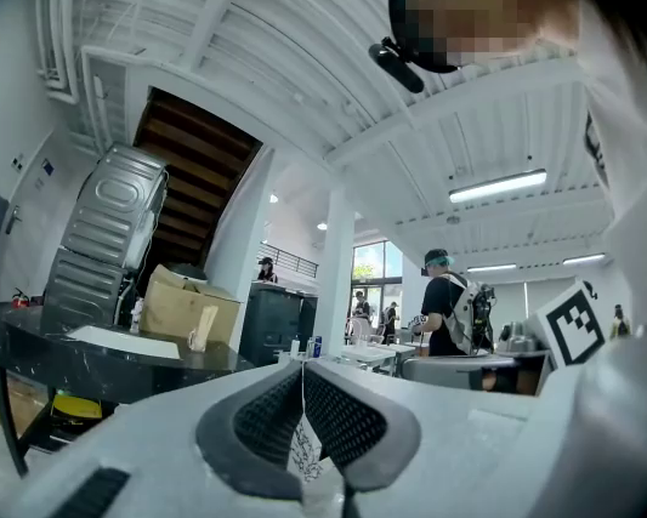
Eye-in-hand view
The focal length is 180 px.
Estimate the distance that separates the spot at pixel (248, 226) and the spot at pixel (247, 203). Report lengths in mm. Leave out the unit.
445
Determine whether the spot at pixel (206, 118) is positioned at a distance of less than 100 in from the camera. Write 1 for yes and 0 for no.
1
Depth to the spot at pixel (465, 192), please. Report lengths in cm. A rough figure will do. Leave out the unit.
187
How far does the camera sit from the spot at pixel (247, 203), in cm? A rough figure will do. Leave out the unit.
183
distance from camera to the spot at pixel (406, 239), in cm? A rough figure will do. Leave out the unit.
363
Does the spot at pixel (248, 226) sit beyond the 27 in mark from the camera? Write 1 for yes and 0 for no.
1
